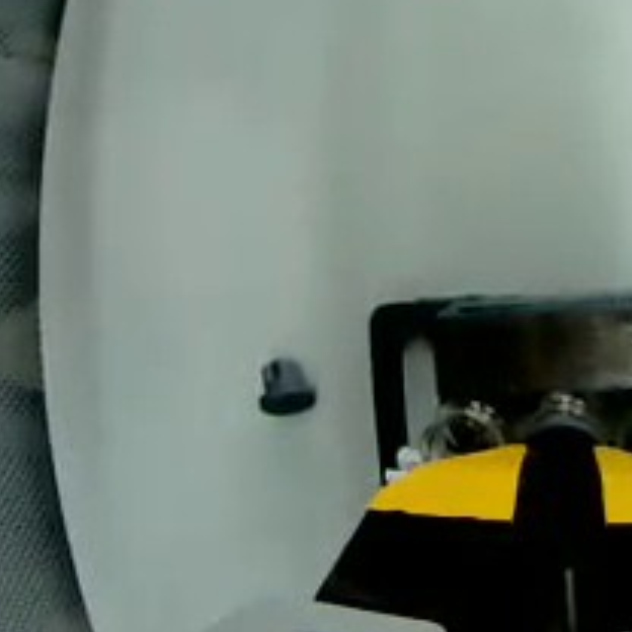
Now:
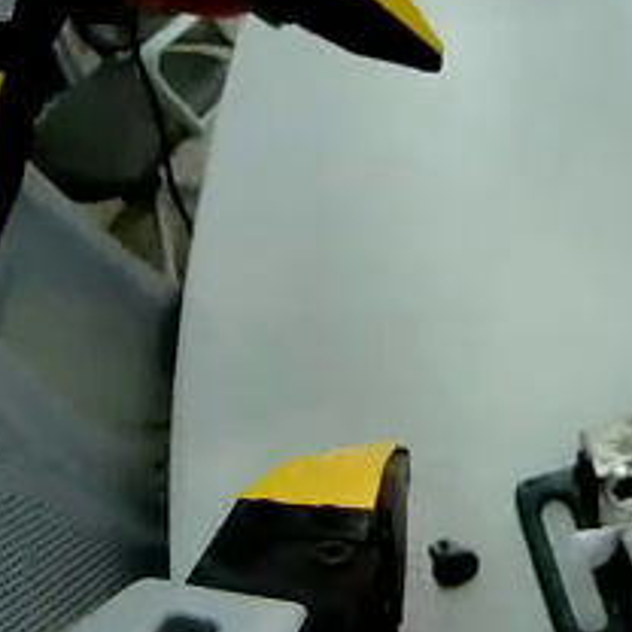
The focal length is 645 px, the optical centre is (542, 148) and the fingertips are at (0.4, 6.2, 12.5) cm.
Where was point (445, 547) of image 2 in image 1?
[280, 371]
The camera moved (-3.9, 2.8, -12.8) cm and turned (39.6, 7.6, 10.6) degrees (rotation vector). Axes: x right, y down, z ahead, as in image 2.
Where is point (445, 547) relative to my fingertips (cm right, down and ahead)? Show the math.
Match in image 1: (280, 371)
Lens distortion: significant, but it mostly cancels in the depth
Corrected for the turn = (280, 371) rotated by (-39.6, -7.6, -10.6) degrees = (22, 1446)
Parallax in y = 1446 - 547 = 899 px
Pixels from centre = 1446 - 148 = 1298 px
Depth = (focal length * move down - pixels from centre * move ahead) / parallax = (645 * 2.8 - 1298 * (-12.8)) / 899 = (1806 - (-16614.4)) / 899 = 18420.4 / 899 = 20.5 cm
Right of the camera: about -3.6 cm
Down from the camera: about 14.8 cm
Offset = (right, down, depth) - fingertips = (-3.6, 14.8, 20.5) - (0.4, 6.2, 12.5) = (-4.0, 8.6, 8.0) cm
Between the fingers? no
